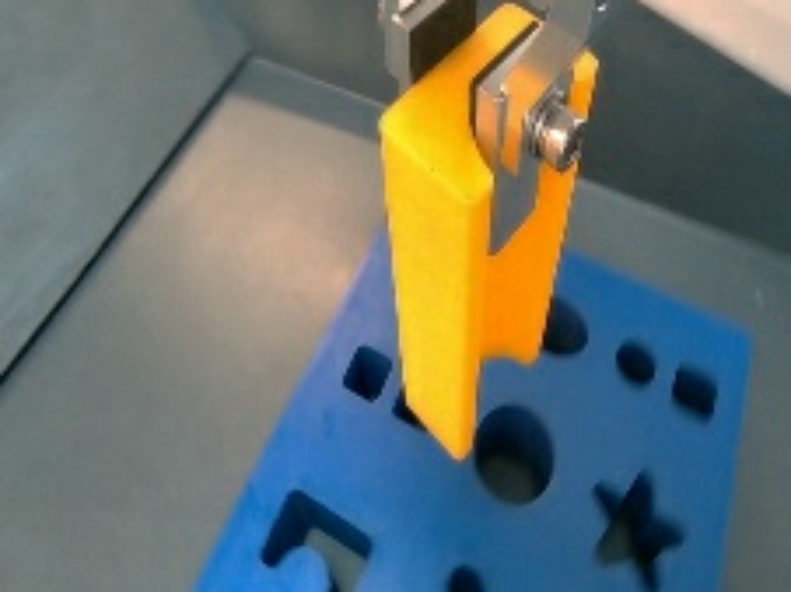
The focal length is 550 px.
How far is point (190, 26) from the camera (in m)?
0.483
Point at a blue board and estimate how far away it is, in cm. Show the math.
Position in the image: (554, 583)
Endpoints: (255, 471), (724, 533)
Span in pixels = √((724 - 255)² + (533 - 471)²) = 473 px
True span ≈ 23.9 cm
Depth = focal length × true span / span in pixels = 550 × 23.9 / 473 = 27.8 cm
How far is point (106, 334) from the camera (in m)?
0.386
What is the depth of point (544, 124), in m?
0.110
